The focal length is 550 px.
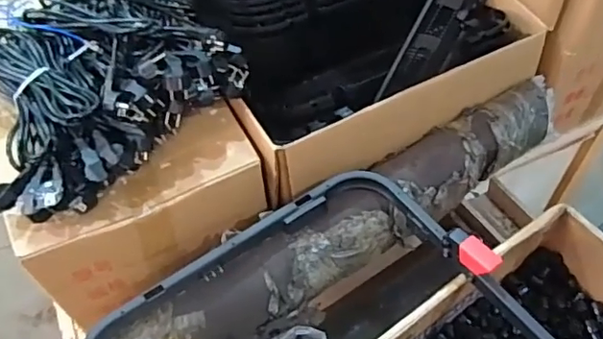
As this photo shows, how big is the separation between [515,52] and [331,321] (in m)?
0.597

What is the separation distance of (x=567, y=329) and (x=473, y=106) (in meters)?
0.403

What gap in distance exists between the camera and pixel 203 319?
29.35 inches

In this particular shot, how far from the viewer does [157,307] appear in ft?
2.420

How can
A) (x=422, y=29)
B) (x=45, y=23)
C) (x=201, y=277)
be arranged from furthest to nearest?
(x=45, y=23) > (x=422, y=29) > (x=201, y=277)

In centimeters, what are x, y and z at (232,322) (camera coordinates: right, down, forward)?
(-9.4, 21.3, 77.3)

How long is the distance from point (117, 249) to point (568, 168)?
108.6 cm

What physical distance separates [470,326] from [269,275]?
1.118 ft

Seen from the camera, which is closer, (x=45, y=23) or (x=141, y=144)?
(x=141, y=144)

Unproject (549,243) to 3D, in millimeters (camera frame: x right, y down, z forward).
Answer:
(414, 123, 877)

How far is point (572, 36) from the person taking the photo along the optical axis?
911 millimetres

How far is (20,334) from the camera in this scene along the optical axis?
5.346 ft

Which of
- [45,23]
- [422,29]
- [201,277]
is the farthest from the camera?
[45,23]

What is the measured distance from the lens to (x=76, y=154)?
2.549ft

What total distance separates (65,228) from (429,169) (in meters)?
0.525

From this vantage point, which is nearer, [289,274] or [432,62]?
[289,274]

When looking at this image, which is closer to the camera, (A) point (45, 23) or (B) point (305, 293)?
(B) point (305, 293)

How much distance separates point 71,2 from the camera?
3.148ft

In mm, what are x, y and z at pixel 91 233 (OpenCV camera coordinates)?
(-273, 86, 756)

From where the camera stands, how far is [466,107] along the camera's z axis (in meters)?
0.943

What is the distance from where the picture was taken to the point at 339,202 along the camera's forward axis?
2.677ft

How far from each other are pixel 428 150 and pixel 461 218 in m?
0.222

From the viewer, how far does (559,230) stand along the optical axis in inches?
33.70
